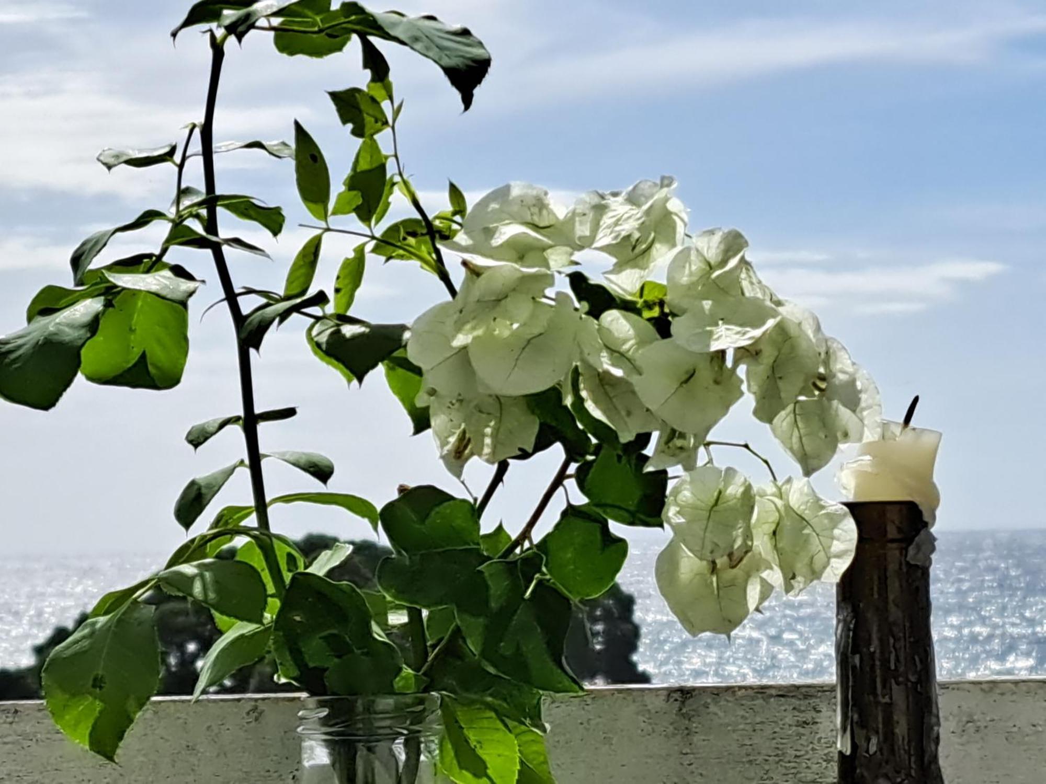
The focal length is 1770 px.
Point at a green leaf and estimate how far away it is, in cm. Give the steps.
Position in the image: (103, 677)
Opposite edges: (74, 740), (137, 602)
Apparent size = √((137 − 74)² + (740 − 602)²) = 152 px
Real size ≈ 6.4 cm
Depth = focal length × real size ÷ apparent size = 1770 × 6.4 ÷ 152 = 74.5 cm
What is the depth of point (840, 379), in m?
0.751
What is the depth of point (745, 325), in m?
0.731
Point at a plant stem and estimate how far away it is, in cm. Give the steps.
Position in the image: (233, 311)
Opposite edges: (212, 31), (279, 591)
Apparent size = √((279 − 212)² + (591 − 31)²) = 564 px
Real size ≈ 26.4 cm
Depth = focal length × real size ÷ apparent size = 1770 × 26.4 ÷ 564 = 82.9 cm
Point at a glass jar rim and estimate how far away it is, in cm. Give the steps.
Position in the image: (370, 716)
Opposite edges: (300, 719), (438, 714)
Apparent size = √((438 − 300)² + (719 − 714)²) = 138 px
Real size ≈ 6.1 cm
Depth = focal length × real size ÷ apparent size = 1770 × 6.1 ÷ 138 = 78.2 cm
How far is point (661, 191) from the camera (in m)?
0.773
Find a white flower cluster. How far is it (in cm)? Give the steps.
Position in the image: (650, 379)
Opposite edges: (462, 229), (851, 538)
Apparent size = √((851 − 462)² + (538 − 229)²) = 497 px
Real size ≈ 21.1 cm
Depth = focal length × real size ÷ apparent size = 1770 × 21.1 ÷ 497 = 75.1 cm
